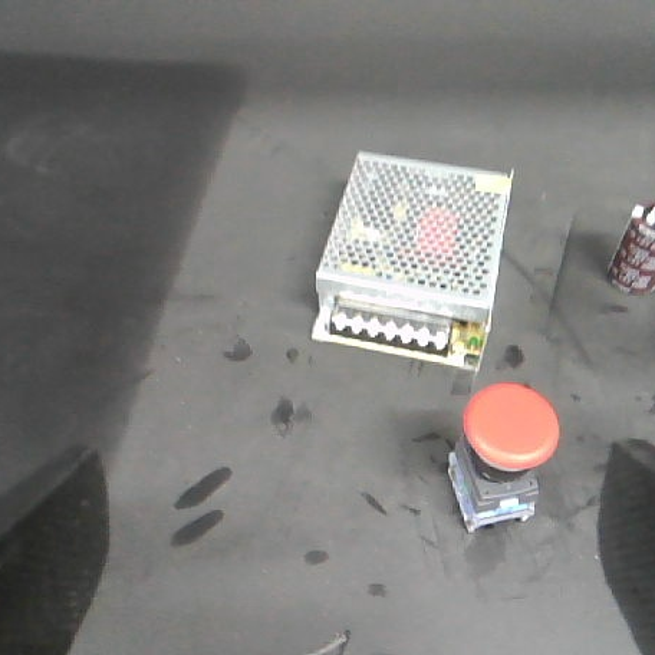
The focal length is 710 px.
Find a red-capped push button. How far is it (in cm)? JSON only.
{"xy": [510, 420], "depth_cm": 29.3}
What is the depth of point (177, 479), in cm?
35.0
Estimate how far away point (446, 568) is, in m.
0.331
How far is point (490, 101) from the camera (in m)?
0.551
